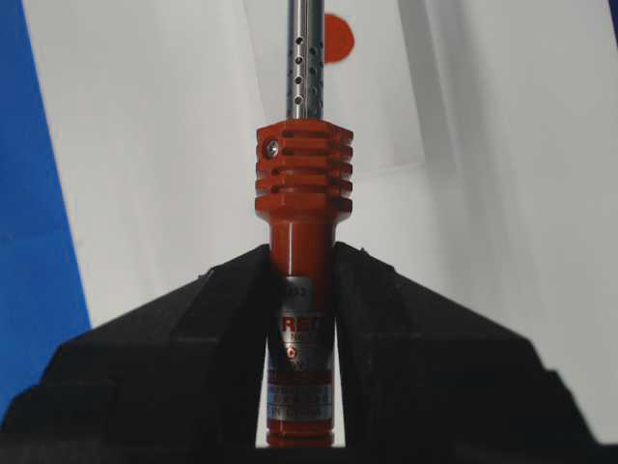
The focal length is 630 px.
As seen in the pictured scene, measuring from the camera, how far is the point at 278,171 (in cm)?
14.9

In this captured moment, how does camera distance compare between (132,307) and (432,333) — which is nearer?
(432,333)

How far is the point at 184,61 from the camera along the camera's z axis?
9.64 inches

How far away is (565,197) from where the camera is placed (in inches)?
9.48

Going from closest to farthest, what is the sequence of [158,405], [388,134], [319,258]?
[158,405]
[319,258]
[388,134]

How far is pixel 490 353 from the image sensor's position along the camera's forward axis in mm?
84

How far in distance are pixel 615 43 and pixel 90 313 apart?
22.9 centimetres

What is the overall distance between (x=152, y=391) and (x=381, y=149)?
16.4cm

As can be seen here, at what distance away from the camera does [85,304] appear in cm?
25.4

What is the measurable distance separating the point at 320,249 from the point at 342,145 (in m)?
0.026

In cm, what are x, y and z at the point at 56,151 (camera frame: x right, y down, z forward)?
(-9.8, -3.6, 24.8)

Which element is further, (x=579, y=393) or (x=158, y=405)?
(x=579, y=393)

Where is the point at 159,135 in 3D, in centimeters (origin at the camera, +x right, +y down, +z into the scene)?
(-5.7, -4.1, 24.6)

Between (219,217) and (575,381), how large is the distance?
0.152 m

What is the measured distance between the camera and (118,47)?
246 millimetres

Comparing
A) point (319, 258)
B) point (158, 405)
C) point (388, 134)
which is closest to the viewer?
point (158, 405)

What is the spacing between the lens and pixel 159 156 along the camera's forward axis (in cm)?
24.6

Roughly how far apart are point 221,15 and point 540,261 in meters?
0.156

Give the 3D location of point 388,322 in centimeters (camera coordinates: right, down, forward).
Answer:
(1.3, 1.2, 9.5)

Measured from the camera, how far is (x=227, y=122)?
0.245 metres

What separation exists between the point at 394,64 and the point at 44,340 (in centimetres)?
17.6

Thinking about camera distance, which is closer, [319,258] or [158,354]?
[158,354]

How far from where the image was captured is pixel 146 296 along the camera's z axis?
247 mm
